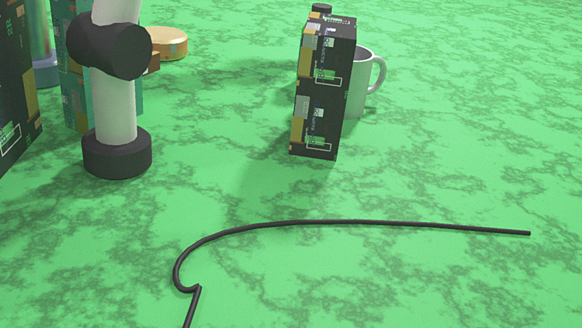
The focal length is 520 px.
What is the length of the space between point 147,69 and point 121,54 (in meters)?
0.32

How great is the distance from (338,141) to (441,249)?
17.5 centimetres

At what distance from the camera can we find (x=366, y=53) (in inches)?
28.44

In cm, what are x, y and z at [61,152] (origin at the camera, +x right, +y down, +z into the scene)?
(-24.9, -1.2, 56.1)

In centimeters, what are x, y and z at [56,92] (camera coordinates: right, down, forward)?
(-31.2, -9.6, 69.1)

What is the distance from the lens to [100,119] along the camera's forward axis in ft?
1.66

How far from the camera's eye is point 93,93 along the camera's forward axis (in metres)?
0.50

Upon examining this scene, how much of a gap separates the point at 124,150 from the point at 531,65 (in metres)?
0.84

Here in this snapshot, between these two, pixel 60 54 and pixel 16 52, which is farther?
pixel 60 54

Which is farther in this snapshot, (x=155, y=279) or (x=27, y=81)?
(x=27, y=81)

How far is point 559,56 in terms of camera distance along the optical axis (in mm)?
1102

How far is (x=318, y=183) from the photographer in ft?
1.84

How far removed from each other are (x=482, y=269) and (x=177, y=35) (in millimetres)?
599

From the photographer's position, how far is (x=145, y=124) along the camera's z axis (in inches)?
25.09

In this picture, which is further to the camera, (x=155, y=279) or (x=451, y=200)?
(x=451, y=200)

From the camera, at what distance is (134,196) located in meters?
0.51

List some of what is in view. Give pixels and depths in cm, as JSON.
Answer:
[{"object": "box", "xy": [323, 85], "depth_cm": 56.2}, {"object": "can", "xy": [169, 42], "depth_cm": 81.3}]

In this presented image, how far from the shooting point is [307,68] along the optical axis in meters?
0.55
